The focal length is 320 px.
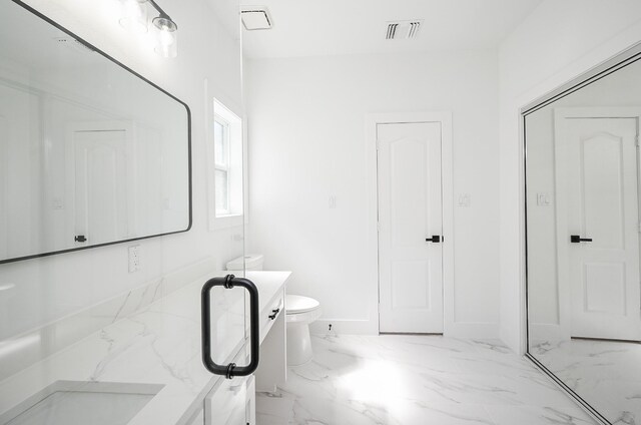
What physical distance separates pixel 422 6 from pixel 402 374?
248 centimetres

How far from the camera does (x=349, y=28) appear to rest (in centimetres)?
242

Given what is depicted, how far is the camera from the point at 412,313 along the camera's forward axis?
2832 millimetres

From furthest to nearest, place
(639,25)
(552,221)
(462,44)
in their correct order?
(462,44) → (552,221) → (639,25)

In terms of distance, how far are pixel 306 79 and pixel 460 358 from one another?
259cm

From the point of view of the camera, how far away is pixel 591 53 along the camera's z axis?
1690mm

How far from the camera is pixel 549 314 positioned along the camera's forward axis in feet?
6.77

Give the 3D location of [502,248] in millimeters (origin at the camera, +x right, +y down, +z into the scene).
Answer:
(1527, 299, 2711)

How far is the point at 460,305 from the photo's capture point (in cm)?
279

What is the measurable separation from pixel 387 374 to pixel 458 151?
187 cm

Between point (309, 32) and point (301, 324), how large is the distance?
2.16m

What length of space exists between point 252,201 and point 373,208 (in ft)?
3.55

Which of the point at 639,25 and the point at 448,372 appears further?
the point at 448,372

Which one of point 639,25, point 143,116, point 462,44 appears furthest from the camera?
point 462,44

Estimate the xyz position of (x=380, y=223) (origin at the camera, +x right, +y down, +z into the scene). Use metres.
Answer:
(0.52, 0.09, 2.84)

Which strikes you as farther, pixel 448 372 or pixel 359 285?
pixel 359 285

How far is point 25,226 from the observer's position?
22cm

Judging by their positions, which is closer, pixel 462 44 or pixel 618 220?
pixel 618 220

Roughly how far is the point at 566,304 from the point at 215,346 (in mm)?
2086

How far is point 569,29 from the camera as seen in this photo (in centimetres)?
188

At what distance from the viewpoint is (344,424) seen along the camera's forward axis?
5.54ft

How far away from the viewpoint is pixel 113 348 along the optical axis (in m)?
0.34

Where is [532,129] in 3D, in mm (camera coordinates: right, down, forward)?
(1481, -578, 2256)
